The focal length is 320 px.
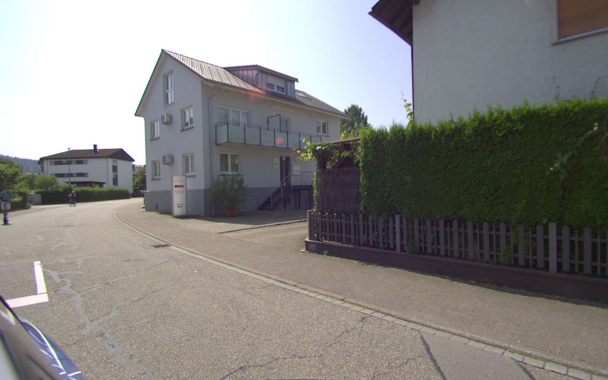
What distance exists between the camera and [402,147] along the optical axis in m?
5.66

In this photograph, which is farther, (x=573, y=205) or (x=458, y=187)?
(x=458, y=187)

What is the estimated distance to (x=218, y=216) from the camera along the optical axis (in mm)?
18181

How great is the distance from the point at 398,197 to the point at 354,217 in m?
1.05

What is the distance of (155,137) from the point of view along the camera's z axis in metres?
23.0

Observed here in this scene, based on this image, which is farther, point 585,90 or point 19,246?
point 19,246

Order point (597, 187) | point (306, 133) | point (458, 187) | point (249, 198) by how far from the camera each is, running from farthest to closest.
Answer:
point (306, 133) → point (249, 198) → point (458, 187) → point (597, 187)

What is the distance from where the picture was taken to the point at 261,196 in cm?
2056

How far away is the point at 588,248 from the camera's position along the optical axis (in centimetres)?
408

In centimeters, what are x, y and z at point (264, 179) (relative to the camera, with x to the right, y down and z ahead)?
(-228, -62, 2088)

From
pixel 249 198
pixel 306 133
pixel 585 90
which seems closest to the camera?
pixel 585 90

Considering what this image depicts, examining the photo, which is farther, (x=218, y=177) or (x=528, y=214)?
(x=218, y=177)

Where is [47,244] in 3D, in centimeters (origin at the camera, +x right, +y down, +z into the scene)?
(-795, 170, 996)

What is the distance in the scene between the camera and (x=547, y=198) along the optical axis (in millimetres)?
4301

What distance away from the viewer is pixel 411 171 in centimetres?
560

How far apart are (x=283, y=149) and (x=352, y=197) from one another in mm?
14965

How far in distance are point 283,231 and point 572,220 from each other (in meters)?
8.73

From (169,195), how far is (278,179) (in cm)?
719

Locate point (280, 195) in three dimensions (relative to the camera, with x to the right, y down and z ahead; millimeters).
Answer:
(-1284, 450, 21844)

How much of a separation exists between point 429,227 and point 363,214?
4.74ft

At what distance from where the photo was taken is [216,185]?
1710cm

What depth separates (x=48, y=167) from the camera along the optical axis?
72.2 metres

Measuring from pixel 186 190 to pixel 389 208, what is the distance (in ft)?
47.7
